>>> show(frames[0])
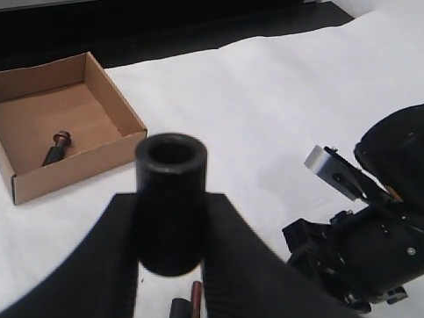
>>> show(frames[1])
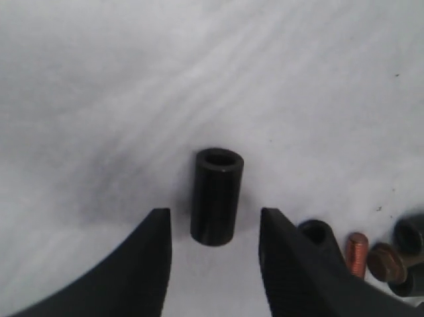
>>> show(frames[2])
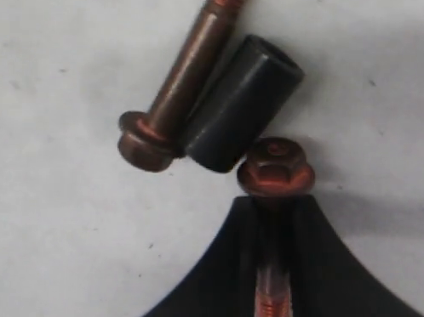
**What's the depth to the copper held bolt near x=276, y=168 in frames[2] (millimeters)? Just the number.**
104

